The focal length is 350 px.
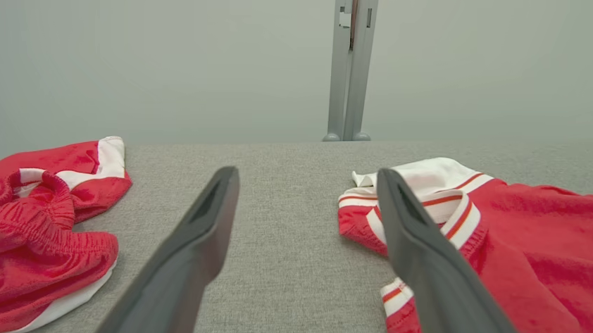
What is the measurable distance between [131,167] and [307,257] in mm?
236

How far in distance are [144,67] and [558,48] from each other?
0.84m

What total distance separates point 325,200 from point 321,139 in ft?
1.50

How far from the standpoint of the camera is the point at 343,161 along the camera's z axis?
0.39 meters

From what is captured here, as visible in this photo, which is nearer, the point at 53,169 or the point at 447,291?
the point at 447,291

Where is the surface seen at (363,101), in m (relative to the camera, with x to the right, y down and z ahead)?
(0.142, -0.139, 0.731)

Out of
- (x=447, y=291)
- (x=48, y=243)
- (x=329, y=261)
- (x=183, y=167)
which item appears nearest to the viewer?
(x=447, y=291)

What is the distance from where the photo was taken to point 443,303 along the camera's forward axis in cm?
6.5

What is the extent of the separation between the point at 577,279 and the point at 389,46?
54.8 centimetres

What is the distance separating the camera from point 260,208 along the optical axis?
0.31m

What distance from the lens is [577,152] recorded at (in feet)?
1.44

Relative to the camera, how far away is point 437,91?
2.394 feet

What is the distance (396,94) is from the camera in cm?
72.7

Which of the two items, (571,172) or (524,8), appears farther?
(524,8)

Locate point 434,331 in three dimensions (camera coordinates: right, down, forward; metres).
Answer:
(0.027, 0.032, 0.067)

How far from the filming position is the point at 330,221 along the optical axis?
0.29 metres

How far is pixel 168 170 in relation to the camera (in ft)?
1.22

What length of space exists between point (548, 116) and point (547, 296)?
0.77m

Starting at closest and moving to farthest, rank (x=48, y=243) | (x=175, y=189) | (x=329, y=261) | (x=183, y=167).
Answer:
(x=48, y=243)
(x=329, y=261)
(x=175, y=189)
(x=183, y=167)

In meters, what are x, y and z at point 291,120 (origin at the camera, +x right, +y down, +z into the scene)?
(-0.011, -0.099, 0.736)

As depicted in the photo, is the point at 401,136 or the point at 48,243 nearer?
the point at 48,243

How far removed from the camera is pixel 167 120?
709mm

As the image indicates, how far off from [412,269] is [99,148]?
39.5 cm
